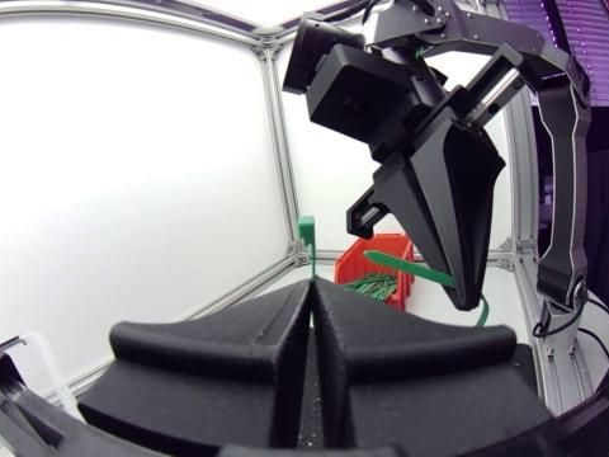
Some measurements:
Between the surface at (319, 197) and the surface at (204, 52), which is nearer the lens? surface at (204, 52)
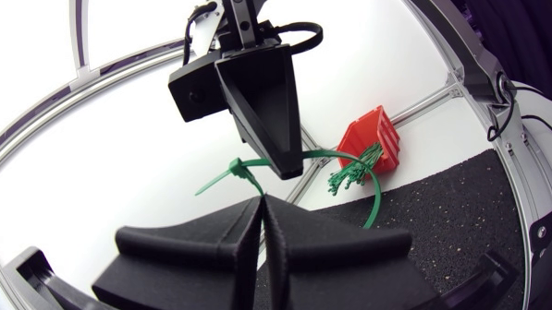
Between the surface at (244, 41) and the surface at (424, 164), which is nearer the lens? surface at (244, 41)
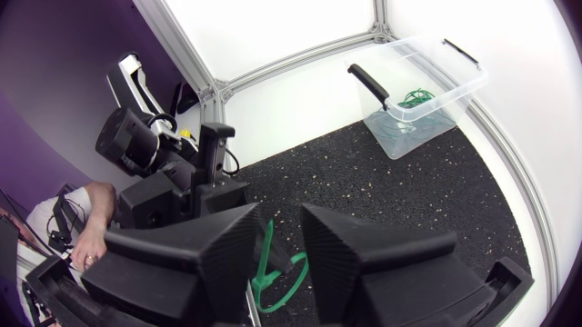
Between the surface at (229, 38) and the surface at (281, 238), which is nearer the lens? surface at (281, 238)
